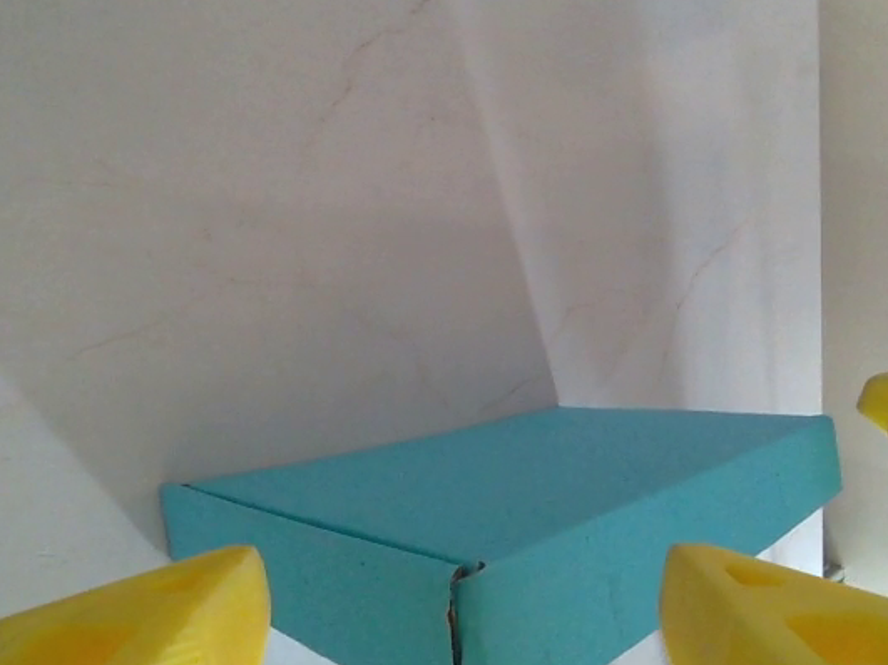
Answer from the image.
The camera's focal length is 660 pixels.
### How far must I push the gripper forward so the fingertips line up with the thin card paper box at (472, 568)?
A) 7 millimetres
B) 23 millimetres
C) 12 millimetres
B

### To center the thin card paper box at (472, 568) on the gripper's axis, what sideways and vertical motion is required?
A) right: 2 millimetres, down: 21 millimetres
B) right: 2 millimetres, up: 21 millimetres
A

